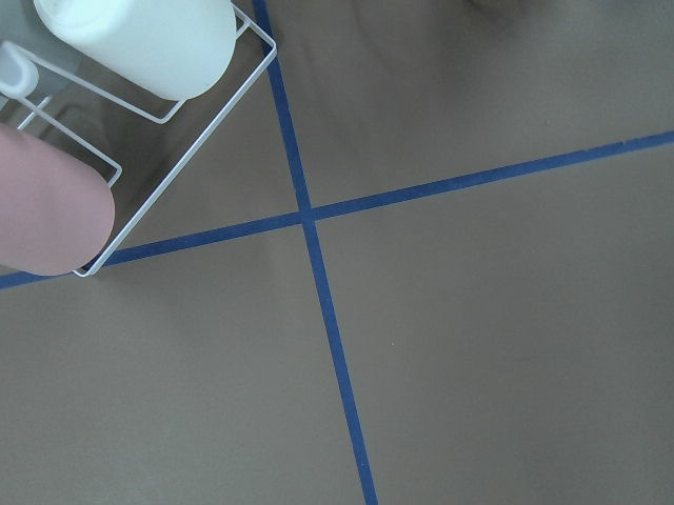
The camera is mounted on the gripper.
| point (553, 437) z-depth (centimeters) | 39.5 |
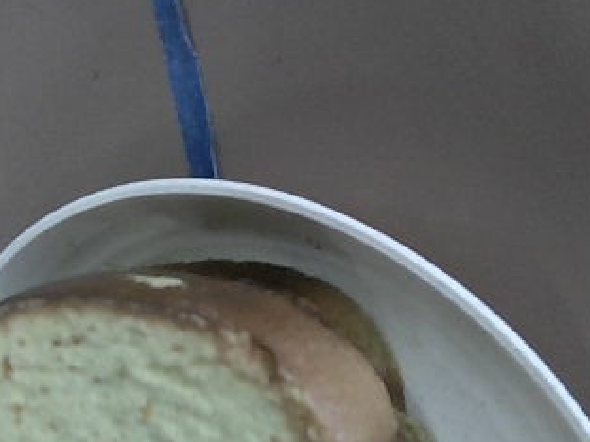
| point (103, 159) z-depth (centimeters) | 24.0 |
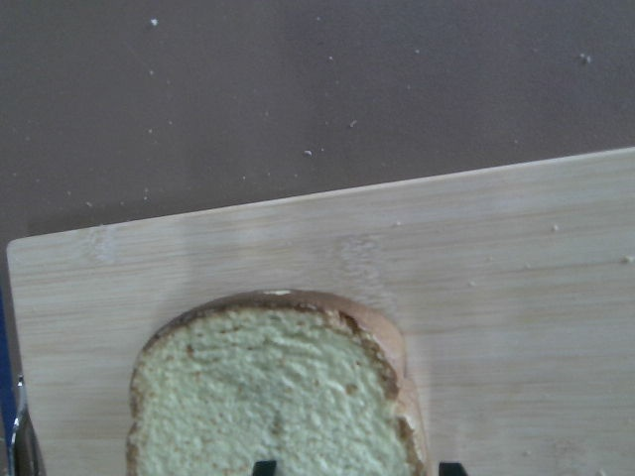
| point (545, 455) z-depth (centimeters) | 15.5 |
